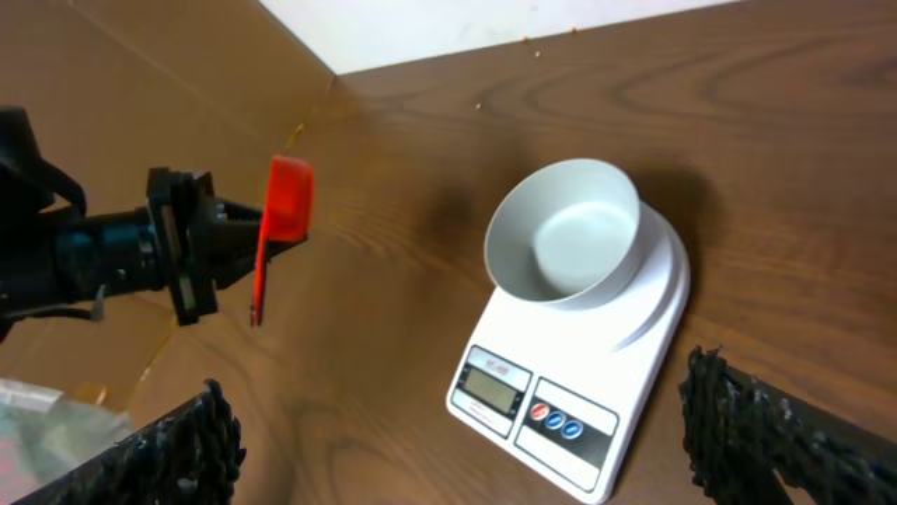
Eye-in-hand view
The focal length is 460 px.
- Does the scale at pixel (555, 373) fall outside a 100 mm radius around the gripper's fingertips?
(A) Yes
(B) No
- (A)
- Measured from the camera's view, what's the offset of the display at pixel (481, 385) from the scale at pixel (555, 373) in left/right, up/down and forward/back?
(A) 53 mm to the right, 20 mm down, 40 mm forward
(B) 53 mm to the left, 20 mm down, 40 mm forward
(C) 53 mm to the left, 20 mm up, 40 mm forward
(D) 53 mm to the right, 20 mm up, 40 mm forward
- (B)
